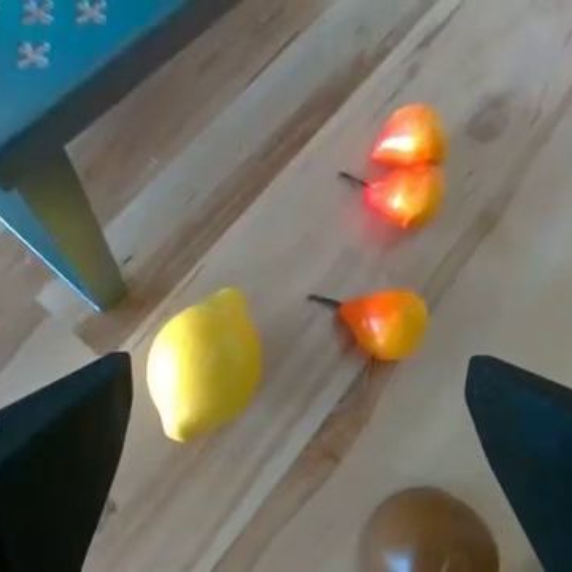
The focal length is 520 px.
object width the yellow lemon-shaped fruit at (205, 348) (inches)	2
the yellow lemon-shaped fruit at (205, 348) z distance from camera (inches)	7
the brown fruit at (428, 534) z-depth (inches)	7
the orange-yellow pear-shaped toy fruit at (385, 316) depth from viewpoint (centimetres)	21
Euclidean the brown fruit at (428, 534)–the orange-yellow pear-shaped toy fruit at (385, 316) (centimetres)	8
